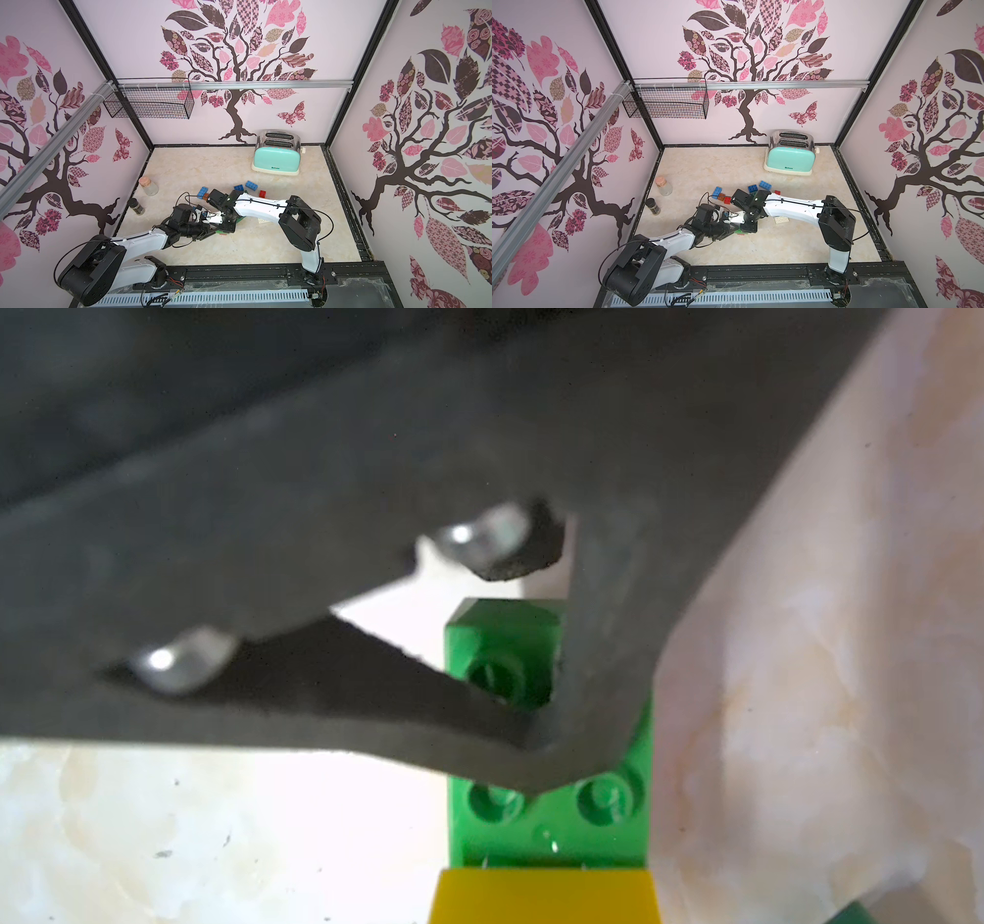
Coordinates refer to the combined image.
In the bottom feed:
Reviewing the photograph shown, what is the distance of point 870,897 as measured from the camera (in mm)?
137

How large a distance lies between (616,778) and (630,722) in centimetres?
2.1

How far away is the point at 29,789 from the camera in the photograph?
6.12 inches

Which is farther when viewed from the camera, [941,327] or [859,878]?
[859,878]

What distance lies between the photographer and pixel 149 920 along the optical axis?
15.8cm

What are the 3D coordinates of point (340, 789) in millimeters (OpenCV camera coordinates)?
(-32, 35, 146)

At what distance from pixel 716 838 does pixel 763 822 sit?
0.011 meters

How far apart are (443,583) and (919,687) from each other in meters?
0.099

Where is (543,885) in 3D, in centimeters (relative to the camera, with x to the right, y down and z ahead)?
(0.8, 3.6, 9.4)

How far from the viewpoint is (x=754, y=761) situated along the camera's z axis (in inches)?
5.30

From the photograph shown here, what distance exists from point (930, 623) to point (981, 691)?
0.059ft

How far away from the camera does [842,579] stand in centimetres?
12.5

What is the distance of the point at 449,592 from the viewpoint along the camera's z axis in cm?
13.5

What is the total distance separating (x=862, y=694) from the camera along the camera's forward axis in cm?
12.9

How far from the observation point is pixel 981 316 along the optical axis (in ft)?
0.373

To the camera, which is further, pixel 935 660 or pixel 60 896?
pixel 60 896
